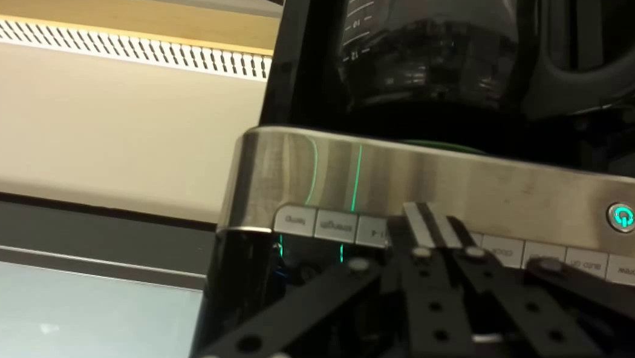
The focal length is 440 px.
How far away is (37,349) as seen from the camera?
0.519 metres

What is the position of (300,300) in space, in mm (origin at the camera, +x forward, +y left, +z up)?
(107, 4, -29)

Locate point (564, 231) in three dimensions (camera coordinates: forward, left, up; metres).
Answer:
(0.170, -0.097, -0.021)

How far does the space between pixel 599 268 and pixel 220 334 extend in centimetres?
14.9

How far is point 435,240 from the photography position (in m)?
0.137

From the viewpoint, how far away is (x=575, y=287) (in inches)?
4.29

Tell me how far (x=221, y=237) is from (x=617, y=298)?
0.467 feet

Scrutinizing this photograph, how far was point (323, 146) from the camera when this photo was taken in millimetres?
188

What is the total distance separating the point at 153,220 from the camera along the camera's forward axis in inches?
20.53

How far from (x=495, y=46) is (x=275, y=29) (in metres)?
0.367

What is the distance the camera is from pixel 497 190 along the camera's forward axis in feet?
0.580

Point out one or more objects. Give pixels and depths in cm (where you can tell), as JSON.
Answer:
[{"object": "lit power button", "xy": [623, 217], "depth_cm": 17.3}, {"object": "control band", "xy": [498, 192]}, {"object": "brew key", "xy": [626, 269], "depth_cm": 16.5}, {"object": "clock key", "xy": [502, 250]}, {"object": "glass carafe", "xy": [431, 40]}]

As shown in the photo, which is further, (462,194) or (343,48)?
(343,48)

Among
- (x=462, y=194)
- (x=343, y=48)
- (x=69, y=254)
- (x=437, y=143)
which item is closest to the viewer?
(x=462, y=194)

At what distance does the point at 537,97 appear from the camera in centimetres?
21.0

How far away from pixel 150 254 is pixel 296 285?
1.241 feet

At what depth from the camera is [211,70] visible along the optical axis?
0.576 metres
